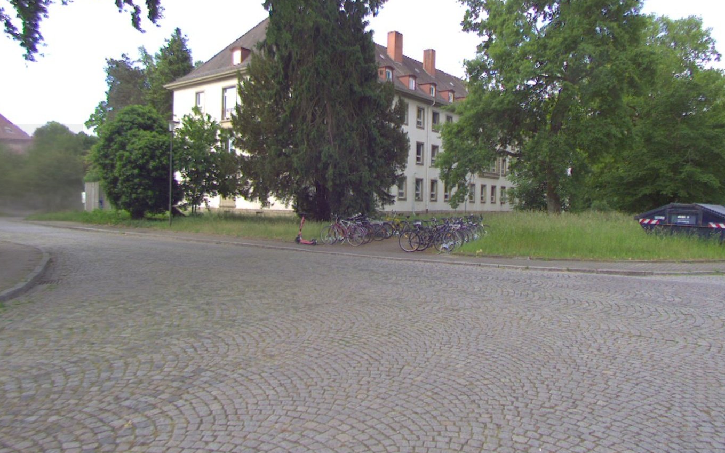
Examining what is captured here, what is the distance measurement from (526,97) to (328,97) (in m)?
14.8

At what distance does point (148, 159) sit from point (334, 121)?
1084cm

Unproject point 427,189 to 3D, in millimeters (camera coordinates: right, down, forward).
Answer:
(6623, -3596, 53870)

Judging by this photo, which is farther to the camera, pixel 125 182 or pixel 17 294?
pixel 125 182

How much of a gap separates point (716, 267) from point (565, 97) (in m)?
22.0

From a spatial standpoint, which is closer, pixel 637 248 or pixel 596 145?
pixel 637 248

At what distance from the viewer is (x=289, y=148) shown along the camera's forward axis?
2530 cm

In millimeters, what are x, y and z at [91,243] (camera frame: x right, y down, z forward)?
(-9447, 565, 18358)

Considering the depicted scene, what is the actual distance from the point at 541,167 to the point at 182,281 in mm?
34681

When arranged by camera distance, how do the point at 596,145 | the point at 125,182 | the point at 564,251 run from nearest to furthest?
the point at 564,251
the point at 125,182
the point at 596,145

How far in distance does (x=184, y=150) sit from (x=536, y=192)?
1179 inches

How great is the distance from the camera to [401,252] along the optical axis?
17035mm

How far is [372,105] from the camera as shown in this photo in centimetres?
2530

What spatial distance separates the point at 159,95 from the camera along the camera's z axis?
50822mm

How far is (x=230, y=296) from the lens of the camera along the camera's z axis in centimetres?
847

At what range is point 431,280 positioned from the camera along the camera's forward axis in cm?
1048

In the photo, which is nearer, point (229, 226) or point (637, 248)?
point (637, 248)

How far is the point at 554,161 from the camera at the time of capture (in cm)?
3416

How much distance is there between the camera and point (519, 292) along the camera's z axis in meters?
9.14

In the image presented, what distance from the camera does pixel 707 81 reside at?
50020 millimetres

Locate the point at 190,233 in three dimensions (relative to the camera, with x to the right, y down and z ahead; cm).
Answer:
(-807, 31, 2478)

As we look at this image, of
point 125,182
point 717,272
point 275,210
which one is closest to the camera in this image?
point 717,272

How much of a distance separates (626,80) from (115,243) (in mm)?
29572
